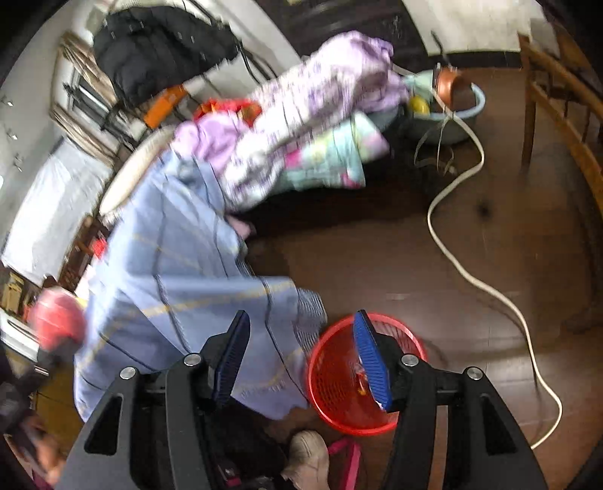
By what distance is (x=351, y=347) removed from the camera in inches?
17.72

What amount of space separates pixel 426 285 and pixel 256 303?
1.326 feet

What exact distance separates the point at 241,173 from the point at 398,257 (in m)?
0.470

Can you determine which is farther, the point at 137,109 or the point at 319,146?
the point at 137,109

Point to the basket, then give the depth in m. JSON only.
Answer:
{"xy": [339, 392], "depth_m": 0.408}

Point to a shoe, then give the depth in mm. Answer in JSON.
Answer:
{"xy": [307, 456], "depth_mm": 367}

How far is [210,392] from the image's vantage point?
0.064 meters

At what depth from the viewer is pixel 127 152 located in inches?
79.14

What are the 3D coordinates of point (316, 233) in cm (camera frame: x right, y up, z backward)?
(4.6, 8.0, -77.6)

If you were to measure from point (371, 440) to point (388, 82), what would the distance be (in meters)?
0.795

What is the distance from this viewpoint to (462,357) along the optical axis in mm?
384

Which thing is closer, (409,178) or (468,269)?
(468,269)

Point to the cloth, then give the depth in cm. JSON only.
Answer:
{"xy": [181, 287], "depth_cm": 27.4}

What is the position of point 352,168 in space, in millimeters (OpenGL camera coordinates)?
(106, 190, -466)

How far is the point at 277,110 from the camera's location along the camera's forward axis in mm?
467

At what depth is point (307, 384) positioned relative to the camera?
0.360 meters

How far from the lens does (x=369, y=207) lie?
0.702 metres

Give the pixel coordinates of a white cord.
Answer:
(485,287)

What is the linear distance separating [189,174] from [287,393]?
1.938 ft

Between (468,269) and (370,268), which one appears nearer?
(468,269)

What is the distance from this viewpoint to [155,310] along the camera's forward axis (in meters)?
0.238
